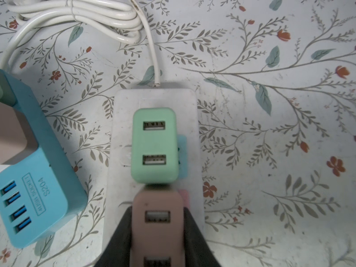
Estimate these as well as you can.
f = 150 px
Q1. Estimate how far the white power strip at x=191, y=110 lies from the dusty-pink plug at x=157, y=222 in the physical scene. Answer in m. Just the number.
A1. 0.090

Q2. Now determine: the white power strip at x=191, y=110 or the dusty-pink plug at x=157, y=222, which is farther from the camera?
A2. white power strip

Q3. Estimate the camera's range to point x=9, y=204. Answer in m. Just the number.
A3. 0.104

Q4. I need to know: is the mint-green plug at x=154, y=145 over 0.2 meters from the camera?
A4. No

